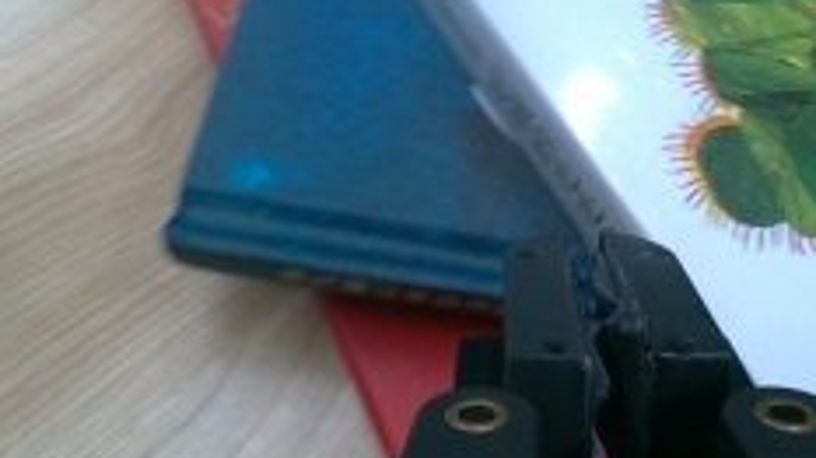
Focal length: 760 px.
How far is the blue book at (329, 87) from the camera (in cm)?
13.0
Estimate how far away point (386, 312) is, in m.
0.133
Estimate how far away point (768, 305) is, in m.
0.105
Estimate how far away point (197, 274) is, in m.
0.142
